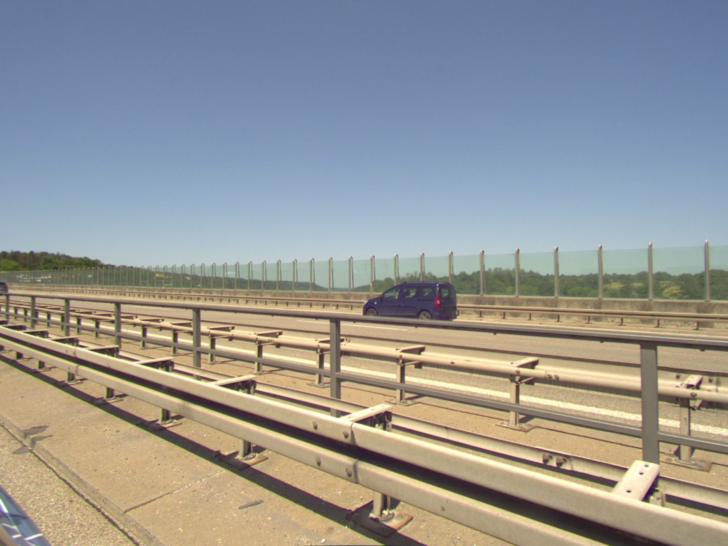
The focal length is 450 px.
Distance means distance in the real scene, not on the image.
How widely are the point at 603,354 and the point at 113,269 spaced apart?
203 ft

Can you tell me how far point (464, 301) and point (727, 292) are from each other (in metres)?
10.9

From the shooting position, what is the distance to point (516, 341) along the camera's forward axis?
13371 mm

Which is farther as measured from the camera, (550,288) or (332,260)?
(332,260)

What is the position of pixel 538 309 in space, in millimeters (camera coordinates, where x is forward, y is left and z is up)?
(22000, -8421, -1715)

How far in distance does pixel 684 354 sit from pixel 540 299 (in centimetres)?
1214

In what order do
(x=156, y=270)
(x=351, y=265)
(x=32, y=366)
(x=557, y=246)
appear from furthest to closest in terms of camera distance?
(x=156, y=270) > (x=351, y=265) > (x=557, y=246) > (x=32, y=366)

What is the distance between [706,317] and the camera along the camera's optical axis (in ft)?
58.7

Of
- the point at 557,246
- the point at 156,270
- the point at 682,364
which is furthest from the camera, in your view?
the point at 156,270

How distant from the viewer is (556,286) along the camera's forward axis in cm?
2263

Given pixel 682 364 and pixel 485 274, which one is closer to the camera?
pixel 682 364

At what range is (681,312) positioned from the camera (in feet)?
60.2

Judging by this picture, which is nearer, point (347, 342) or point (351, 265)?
point (347, 342)

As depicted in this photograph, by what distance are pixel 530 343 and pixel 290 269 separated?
25.7 m

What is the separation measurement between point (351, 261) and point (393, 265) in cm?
367

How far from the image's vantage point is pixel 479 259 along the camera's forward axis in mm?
25551

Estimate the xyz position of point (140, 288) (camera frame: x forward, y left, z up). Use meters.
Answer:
(53.80, 26.74, -1.82)

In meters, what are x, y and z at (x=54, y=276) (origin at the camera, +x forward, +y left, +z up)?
(76.20, 52.50, -0.56)

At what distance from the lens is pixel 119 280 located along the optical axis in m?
57.9

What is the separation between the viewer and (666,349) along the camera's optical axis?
11862mm

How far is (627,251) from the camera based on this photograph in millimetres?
20738

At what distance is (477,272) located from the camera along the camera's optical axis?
25.6 m

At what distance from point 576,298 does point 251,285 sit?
87.2 feet
